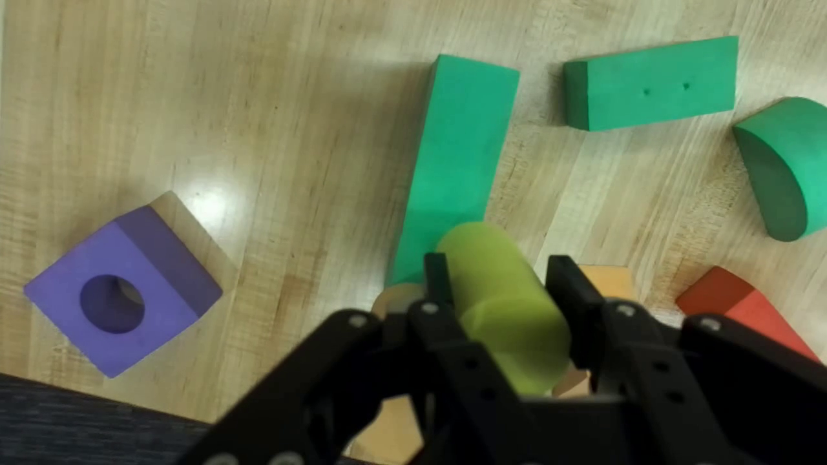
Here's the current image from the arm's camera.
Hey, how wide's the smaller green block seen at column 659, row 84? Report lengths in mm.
around 38 mm
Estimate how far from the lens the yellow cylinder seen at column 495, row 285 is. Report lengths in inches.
around 5.8 in
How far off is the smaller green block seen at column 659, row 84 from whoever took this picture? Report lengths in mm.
around 244 mm
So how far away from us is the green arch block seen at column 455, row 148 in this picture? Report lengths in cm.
around 21.5 cm
